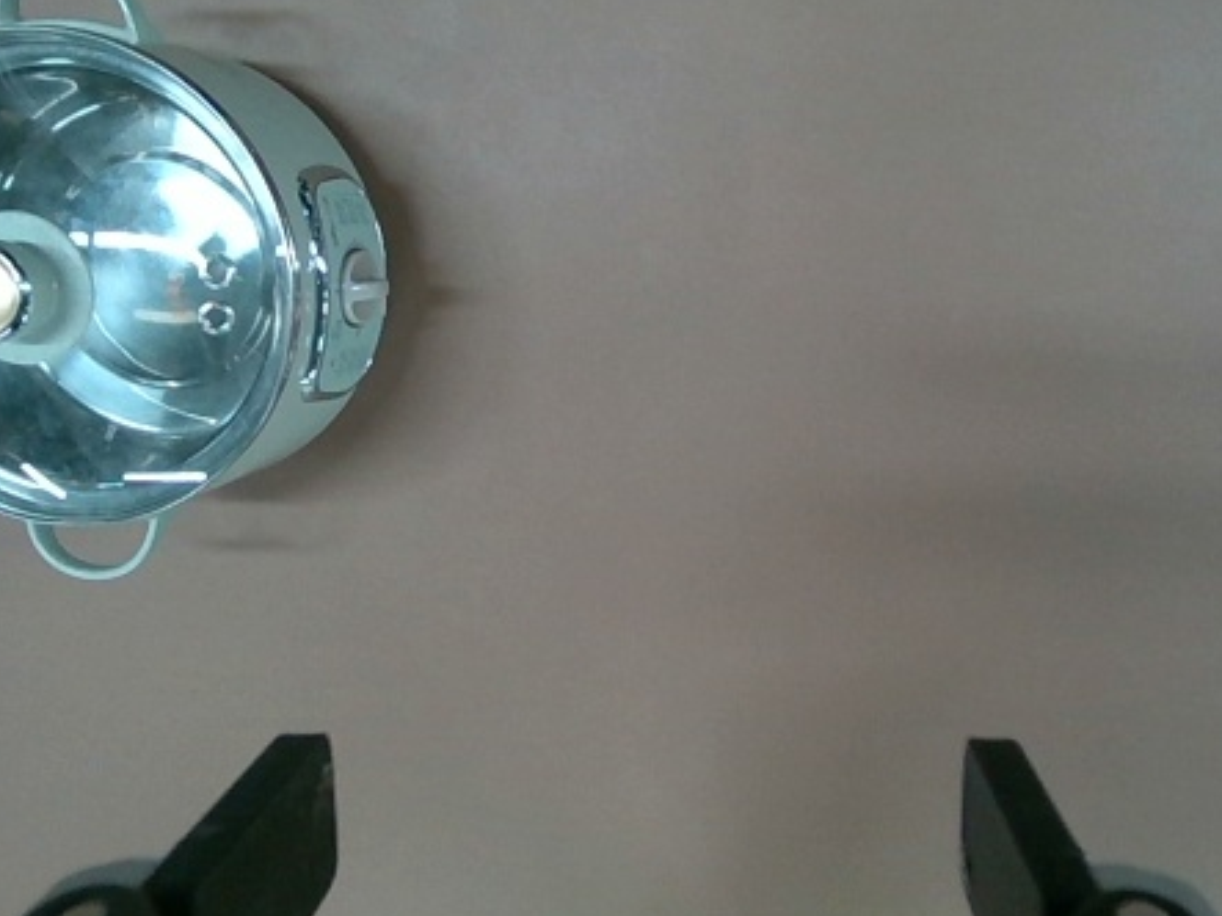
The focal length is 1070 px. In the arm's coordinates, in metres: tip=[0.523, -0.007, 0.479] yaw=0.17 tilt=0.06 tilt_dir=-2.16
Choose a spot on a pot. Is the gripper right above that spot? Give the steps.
Pot: pixel (4, 318)
Where the gripper would land: (731, 391)
Gap right in the picture ≈ -0.308 m
Gap up in the picture ≈ 0.060 m
Picture right, in the arm's axes = (cos(yaw), sin(yaw)) = (cos(0.17), sin(0.17)) = (0.986, 0.169)
Picture up, in the arm's axes = (-sin(yaw), cos(yaw)) = (-0.169, 0.986)
Move = gap right · picture right + gap up · picture up = -0.308 · (0.986, 0.169) + 0.060 · (-0.169, 0.986) = (-0.314, 0.007) m
New position = tip + move = (0.523, -0.007) + (-0.314, 0.007) = (0.209, 0.000) m
Length of the move = √((-0.314)² + 0.007²) = 0.314 m
Lined up (within 0.02 m)? 0.314 ≥ 0.02, so no
